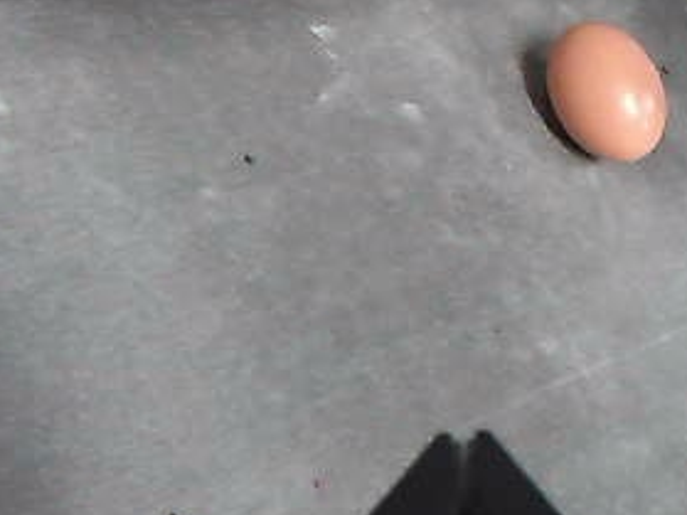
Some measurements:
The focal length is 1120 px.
Q1. Next: point 247,333 or point 387,70, which is closer to the camera?
A1. Point 247,333.

Q2. the depth at point 572,195, in m? Round it.
A2. 0.43m.

Q3. Say the depth of point 515,176. In m, please. Round it.
A3. 0.43m.

Q4. What depth would a depth sensor at the camera report for point 409,23, in m? Round it.
A4. 0.44m.

Q5. What depth does the camera see point 254,353 at, in m? Round it.
A5. 0.35m.

Q6. how far is it point 515,176 to point 299,356
In m, please. Round it.
A6. 0.12m.

Q7. Measure point 409,23 to point 254,353, straight line. In m, please. Round it.
A7. 0.16m.

